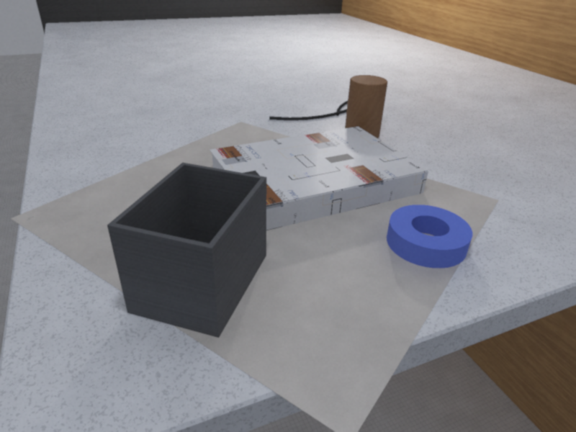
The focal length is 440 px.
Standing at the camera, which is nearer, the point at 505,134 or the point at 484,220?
the point at 484,220

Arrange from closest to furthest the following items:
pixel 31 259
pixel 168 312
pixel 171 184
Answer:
pixel 168 312, pixel 171 184, pixel 31 259

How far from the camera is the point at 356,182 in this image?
0.42m

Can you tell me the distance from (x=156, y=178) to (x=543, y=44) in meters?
0.84

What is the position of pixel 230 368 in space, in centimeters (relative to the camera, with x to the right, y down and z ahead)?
(-3.5, 9.4, 26.9)

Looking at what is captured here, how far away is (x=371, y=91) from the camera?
1.768 ft

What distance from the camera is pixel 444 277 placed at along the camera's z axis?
1.140ft

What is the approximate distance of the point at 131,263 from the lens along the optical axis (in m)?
0.28

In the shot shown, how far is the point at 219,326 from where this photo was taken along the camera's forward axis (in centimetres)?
28.5

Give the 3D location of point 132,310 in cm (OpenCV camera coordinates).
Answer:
(-10.8, 6.5, 30.2)

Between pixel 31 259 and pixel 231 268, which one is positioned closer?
pixel 231 268

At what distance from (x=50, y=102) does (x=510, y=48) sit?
919mm

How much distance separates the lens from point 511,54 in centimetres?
95.6

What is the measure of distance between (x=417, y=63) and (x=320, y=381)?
859 millimetres

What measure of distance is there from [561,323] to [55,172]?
1.03 m

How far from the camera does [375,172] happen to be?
17.37 inches

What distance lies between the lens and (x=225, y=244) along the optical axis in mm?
268
